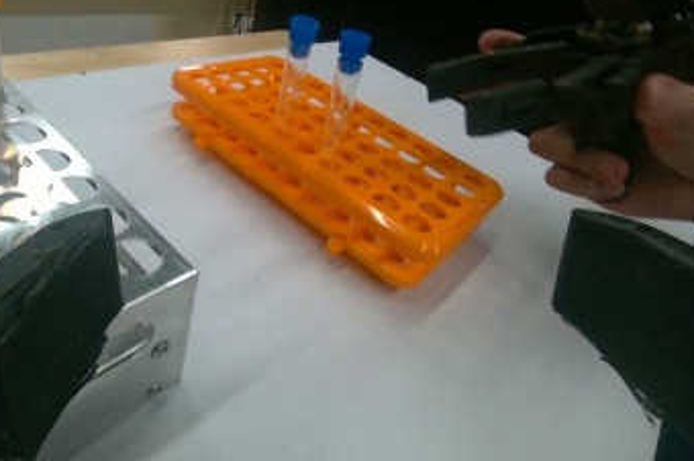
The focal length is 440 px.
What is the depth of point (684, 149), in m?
0.247
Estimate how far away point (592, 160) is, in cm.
27.8
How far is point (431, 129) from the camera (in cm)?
49.4
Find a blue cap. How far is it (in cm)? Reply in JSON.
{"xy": [303, 23], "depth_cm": 25.1}
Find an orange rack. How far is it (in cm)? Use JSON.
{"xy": [392, 198], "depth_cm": 27.5}
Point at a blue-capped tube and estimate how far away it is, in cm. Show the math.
Position in the image: (354, 43)
Opposite edges: (335, 147), (357, 30)
Span in the image = √((357 - 335)² + (147 - 30)²) = 119 px
Physical span ≈ 7.0 cm
Depth = focal length × physical span / span in the image = 440 × 7.0 / 119 = 25.9 cm
